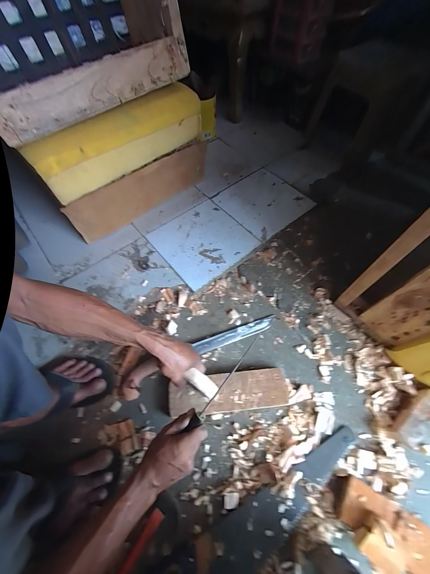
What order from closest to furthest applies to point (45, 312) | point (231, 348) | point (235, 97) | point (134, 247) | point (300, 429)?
point (45, 312) < point (300, 429) < point (231, 348) < point (134, 247) < point (235, 97)

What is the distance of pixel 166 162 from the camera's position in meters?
0.736

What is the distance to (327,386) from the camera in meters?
0.551

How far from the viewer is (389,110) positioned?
0.852 m

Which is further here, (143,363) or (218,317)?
(218,317)

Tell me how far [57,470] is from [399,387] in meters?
0.762

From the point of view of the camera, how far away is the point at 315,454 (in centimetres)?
48.3

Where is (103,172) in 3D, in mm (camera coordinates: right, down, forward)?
(-308, -316, 627)

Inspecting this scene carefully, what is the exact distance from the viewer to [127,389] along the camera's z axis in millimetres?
536

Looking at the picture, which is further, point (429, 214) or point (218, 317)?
point (218, 317)

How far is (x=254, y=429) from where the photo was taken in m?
0.509

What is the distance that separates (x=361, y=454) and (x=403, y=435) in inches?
3.70

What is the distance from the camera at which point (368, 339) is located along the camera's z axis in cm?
60.4

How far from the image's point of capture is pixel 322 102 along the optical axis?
0.968 m

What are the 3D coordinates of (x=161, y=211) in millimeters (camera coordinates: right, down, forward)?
(-198, -277, 838)

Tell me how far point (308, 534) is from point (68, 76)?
101.9 cm

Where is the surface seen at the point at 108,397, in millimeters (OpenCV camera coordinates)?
(-258, 268, 552)

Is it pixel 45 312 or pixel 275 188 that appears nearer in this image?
pixel 45 312

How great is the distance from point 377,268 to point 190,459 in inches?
20.75

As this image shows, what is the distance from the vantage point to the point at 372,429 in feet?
1.655

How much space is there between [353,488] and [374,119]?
115.6 cm

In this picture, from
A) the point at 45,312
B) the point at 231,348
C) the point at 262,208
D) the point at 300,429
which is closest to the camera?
the point at 45,312

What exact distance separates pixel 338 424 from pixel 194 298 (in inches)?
18.51
